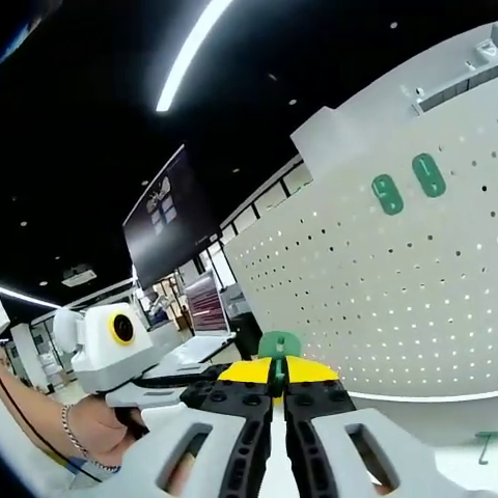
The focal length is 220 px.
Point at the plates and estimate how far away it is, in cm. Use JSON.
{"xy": [429, 175], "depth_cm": 16.8}
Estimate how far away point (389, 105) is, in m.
1.90
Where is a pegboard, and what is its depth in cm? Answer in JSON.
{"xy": [449, 300], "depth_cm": 18.4}
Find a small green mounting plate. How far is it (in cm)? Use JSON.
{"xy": [279, 346], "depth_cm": 12.2}
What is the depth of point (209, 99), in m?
1.92
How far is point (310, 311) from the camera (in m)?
0.35
